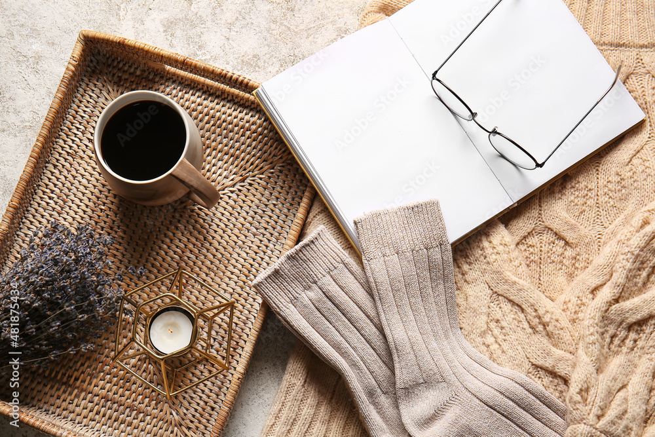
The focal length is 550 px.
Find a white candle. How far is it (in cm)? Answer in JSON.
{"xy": [171, 329], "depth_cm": 47.7}
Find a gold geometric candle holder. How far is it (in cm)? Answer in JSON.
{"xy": [170, 358], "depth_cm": 48.0}
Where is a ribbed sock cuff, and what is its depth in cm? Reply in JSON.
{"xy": [301, 266], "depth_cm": 49.7}
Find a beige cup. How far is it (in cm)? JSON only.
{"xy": [169, 179], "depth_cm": 43.4}
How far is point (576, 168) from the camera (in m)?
0.528
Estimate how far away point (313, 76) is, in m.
0.512
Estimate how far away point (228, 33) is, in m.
0.608
